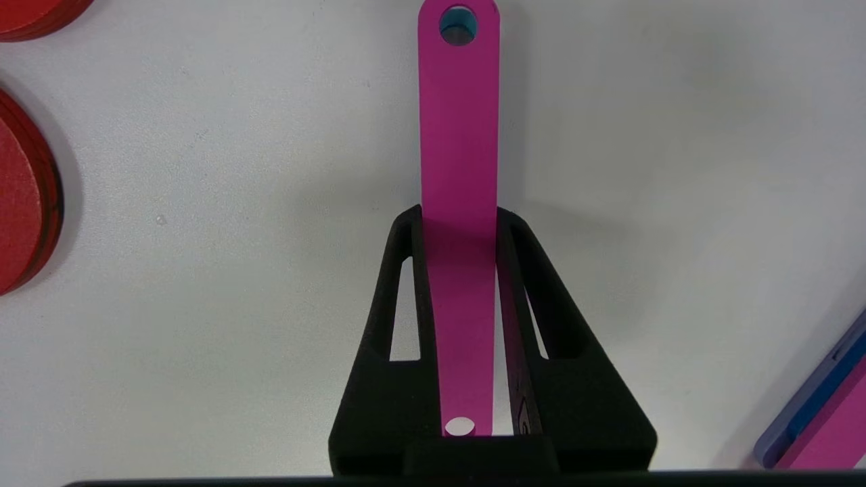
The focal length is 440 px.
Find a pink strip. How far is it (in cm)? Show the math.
Location: (459, 136)
Edge pixels: (422, 217), (496, 217)
Apparent size = 496 − 422 = 74 px
Actual size ≈ 1.9 cm
Depth = focal length × actual size ÷ apparent size = 440 × 1.9 ÷ 74 = 11.3 cm
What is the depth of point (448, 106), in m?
0.101
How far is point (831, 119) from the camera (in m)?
0.125
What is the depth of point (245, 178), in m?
0.124
